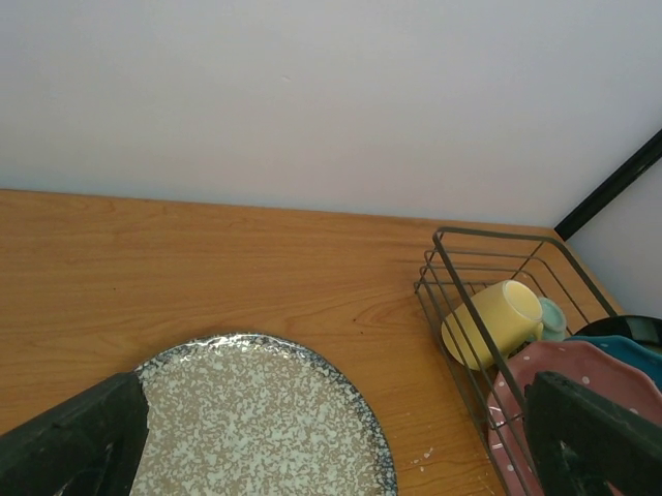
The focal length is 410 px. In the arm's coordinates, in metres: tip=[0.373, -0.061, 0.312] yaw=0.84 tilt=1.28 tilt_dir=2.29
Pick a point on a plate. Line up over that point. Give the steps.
Plate: pixel (260, 424)
Going straight down, the gripper lands: below the image
Error right in the image ≈ 0.040 m
Error up in the image ≈ 0.118 m
Image right, in the arm's axes = (cos(yaw), sin(yaw)) = (cos(0.84), sin(0.84)) = (0.667, 0.745)
Image up, in the arm's axes = (-sin(yaw), cos(yaw)) = (-0.745, 0.667)
Move = error right * image right + error up * image up = 0.040 * (0.667, 0.745) + 0.118 * (-0.745, 0.667) = (-0.061, 0.109) m
New position = tip + move = (0.373, -0.061) + (-0.061, 0.109) = (0.312, 0.048) m
Length of the move = sqrt((-0.061)^2 + 0.109^2) = 0.125 m
Lined up before the move (within 0.02 m)? 0.125 >= 0.02, so no
